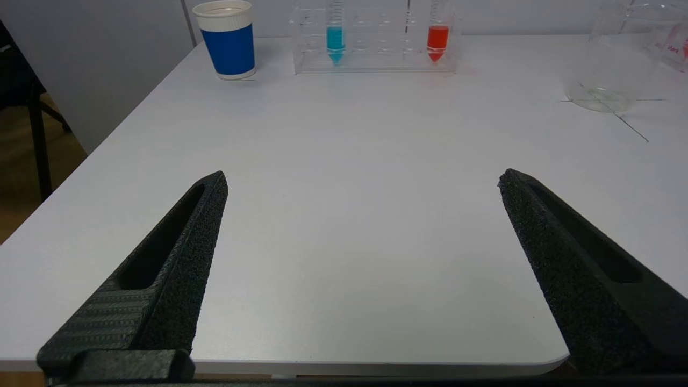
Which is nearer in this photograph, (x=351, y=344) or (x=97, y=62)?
(x=351, y=344)

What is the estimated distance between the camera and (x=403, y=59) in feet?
1.72

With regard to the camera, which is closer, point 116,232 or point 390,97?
point 116,232

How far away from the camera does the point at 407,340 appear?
0.21 m

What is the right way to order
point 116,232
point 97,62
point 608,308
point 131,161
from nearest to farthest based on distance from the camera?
point 608,308
point 116,232
point 131,161
point 97,62

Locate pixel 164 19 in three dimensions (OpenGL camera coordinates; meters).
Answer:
(-0.349, 0.339, -0.680)

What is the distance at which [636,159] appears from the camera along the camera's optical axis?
345 mm

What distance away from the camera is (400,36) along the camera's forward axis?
57.1 cm

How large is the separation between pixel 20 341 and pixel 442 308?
0.904ft

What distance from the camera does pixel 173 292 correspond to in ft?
0.25

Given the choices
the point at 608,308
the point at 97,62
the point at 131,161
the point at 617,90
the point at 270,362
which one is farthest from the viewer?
the point at 97,62

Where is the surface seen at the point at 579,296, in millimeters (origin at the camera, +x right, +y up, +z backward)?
(56, -25, -80)

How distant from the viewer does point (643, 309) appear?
0.07 meters

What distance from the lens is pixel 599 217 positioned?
0.29m

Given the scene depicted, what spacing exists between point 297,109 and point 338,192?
0.549 feet

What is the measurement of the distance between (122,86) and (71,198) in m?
0.62

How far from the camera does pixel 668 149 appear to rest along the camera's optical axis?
1.165 feet

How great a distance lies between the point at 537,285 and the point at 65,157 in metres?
1.96

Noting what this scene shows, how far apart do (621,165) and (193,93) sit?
0.51 m

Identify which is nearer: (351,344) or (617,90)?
(351,344)

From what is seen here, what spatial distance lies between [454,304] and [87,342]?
216mm

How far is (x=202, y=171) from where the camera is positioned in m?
0.35

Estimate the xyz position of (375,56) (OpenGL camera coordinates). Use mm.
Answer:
(53, 203, -523)
